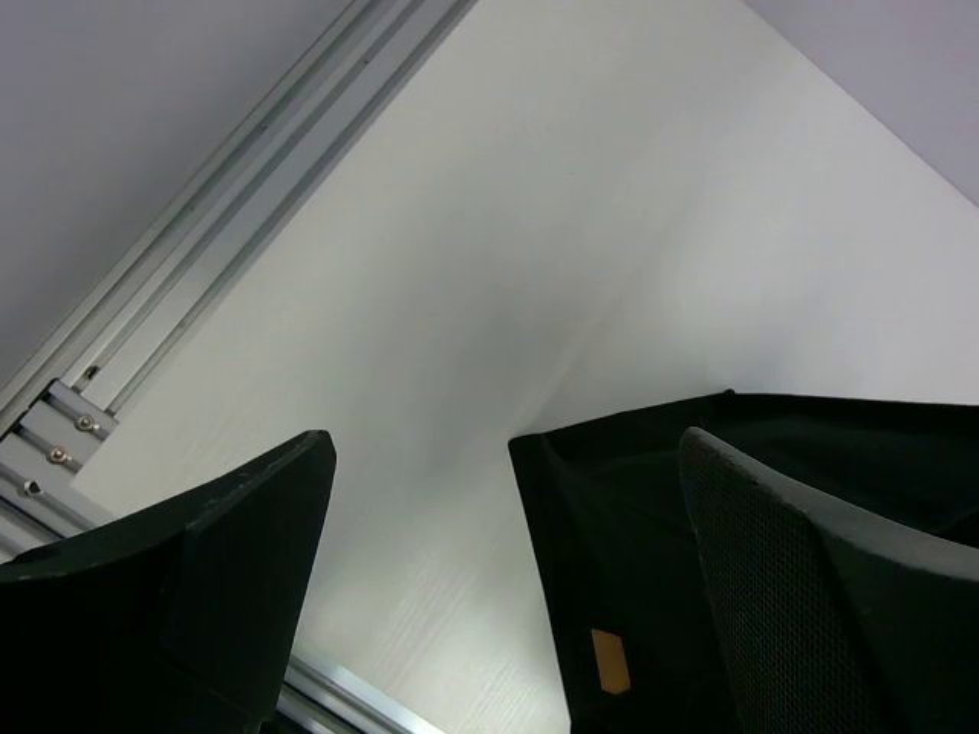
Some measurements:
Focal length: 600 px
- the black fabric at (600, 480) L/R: right
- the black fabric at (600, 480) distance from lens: 18 inches
